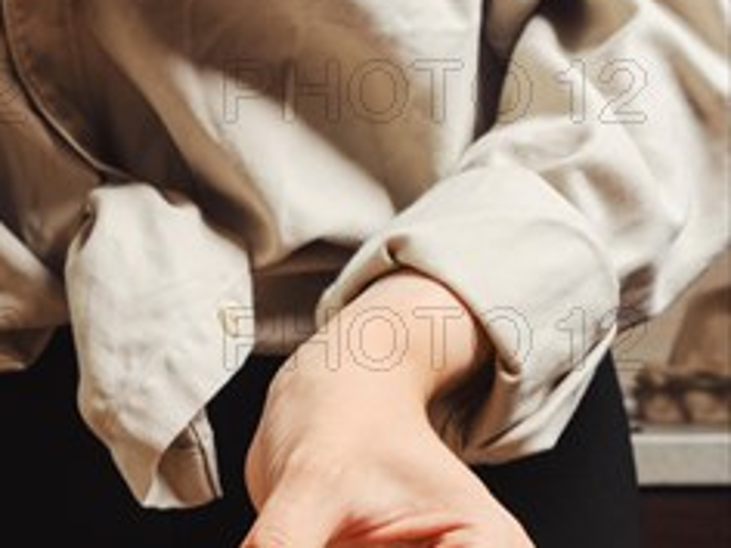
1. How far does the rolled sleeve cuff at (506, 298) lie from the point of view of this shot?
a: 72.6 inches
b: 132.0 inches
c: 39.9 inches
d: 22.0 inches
c
